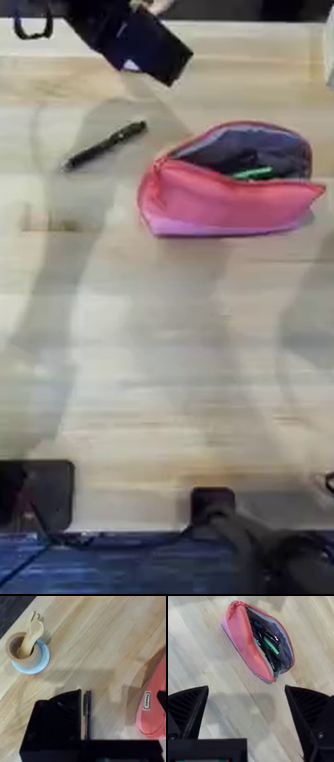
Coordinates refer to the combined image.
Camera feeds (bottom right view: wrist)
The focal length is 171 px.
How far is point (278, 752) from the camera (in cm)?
49.4
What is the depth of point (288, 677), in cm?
50.4
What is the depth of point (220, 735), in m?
0.472
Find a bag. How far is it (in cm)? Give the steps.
Position in the image: (247, 635)
Edge pixels: (239, 652), (279, 622)
Size in the image = √((279 - 239)² + (652 - 622)²) = 50 px
Physical size ≈ 12.7 cm
Depth = focal length · physical size / size in the image = 171 · 12.7 / 50 = 43.4 cm
